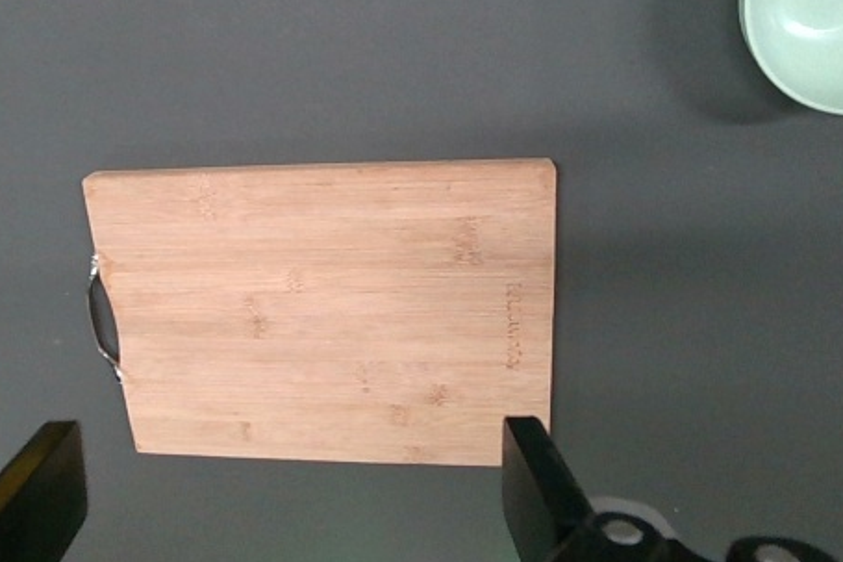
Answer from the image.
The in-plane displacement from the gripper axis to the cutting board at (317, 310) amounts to 0.007 meters left and 0.054 meters down.
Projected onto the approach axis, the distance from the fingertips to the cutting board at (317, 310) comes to 0.355 meters.
